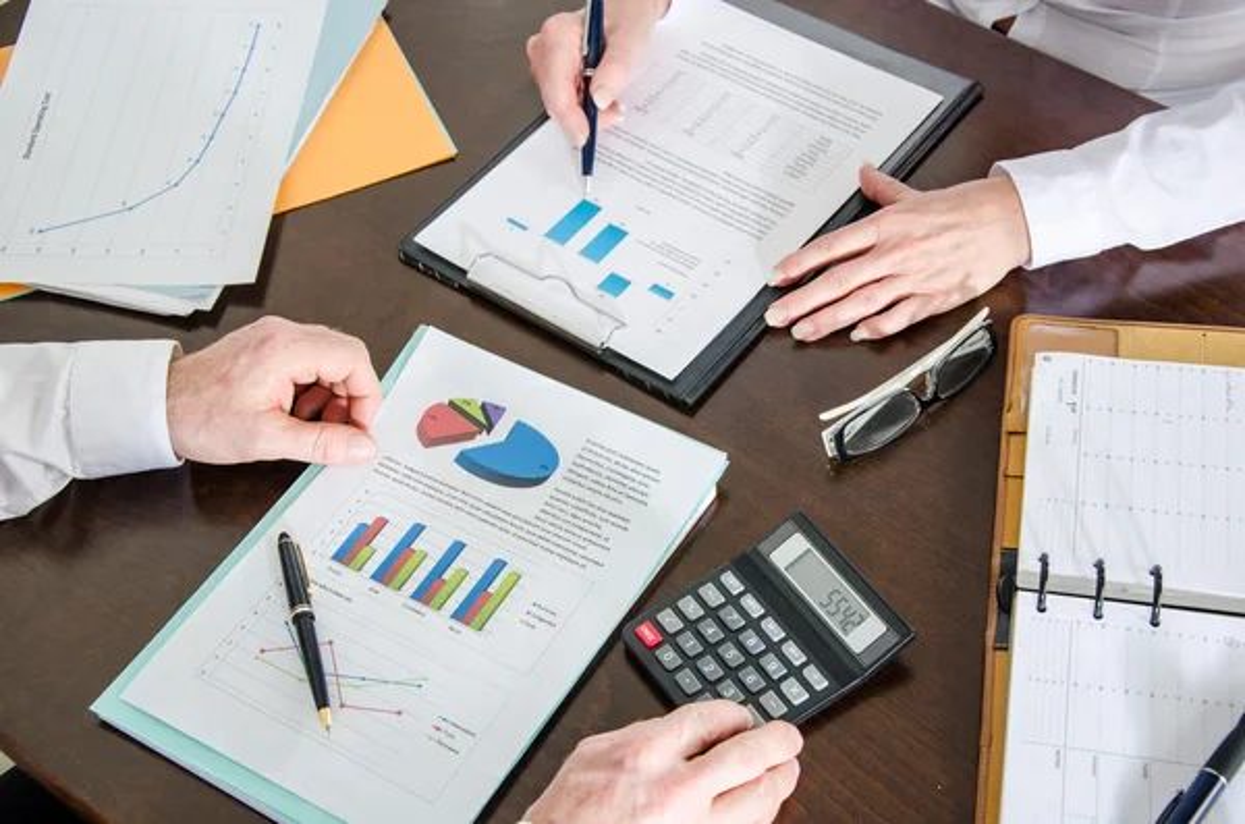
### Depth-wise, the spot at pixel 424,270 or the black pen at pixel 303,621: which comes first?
The black pen at pixel 303,621 is nearer.

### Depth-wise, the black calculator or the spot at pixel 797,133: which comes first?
The black calculator is nearer.

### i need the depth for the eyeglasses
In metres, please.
The depth is 1.32 meters.

